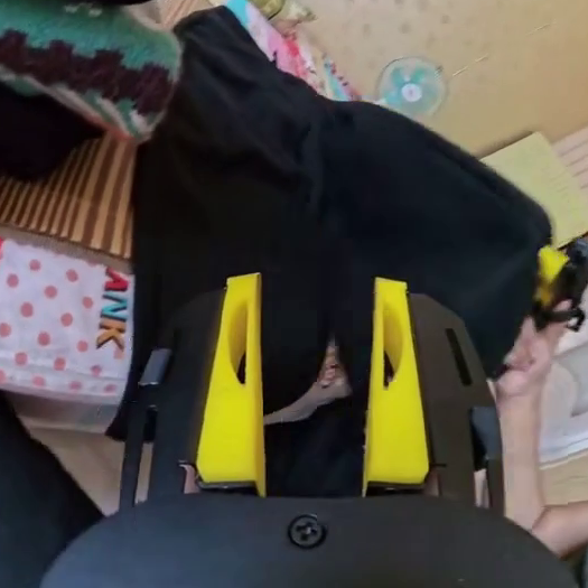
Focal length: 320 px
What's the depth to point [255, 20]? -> It's 1101 mm away.
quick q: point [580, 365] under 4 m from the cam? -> yep
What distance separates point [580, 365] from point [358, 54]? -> It's about 3353 mm.
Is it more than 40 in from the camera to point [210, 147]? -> nope
